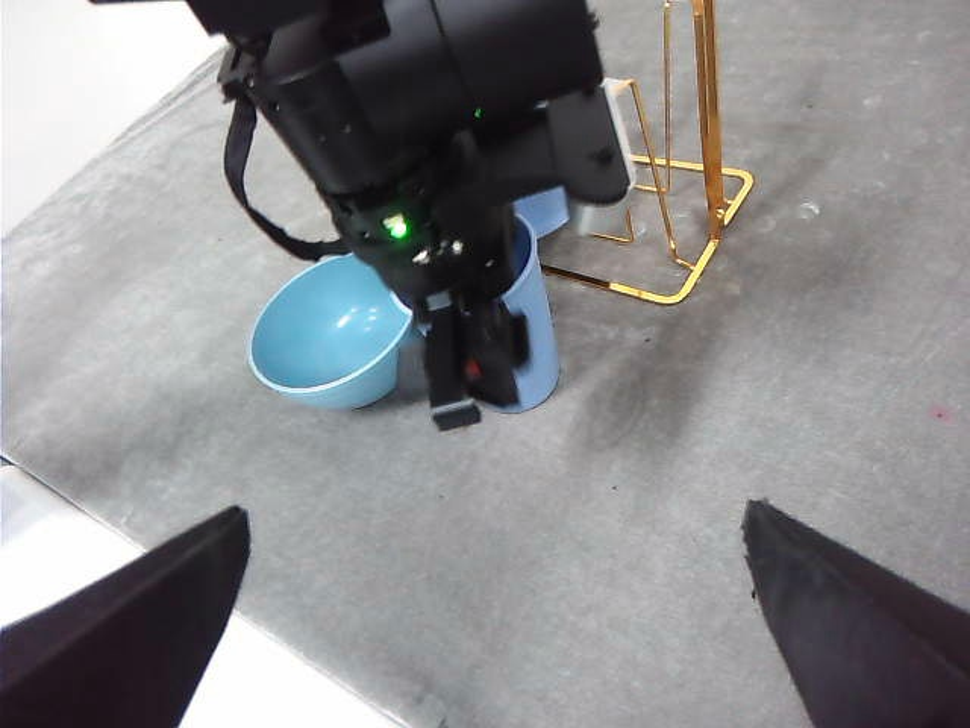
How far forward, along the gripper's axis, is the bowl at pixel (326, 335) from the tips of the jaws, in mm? 359 millimetres
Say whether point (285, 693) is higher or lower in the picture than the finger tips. lower
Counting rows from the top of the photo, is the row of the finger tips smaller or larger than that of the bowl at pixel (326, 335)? larger
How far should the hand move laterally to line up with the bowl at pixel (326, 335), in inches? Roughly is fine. 5 inches left
